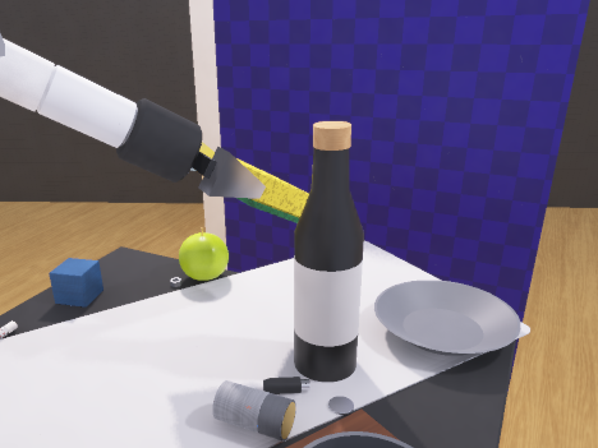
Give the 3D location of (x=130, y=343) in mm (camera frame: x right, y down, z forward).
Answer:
(-177, 126, 544)

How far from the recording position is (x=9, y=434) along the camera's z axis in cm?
42.0

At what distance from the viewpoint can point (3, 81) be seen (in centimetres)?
40.5

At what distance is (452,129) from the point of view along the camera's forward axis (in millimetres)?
841

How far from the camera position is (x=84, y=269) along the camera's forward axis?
2.006 ft

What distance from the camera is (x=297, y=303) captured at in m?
0.48

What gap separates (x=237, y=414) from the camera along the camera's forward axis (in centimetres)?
42.2

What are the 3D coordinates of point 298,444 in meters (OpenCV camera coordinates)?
(-0.001, 0.158, 0.380)

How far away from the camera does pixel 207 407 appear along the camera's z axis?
0.46 metres

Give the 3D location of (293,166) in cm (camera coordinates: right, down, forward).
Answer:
(-1.3, -10.1, 97.0)

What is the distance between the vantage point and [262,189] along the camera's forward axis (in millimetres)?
494

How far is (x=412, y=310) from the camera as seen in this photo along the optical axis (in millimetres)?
607
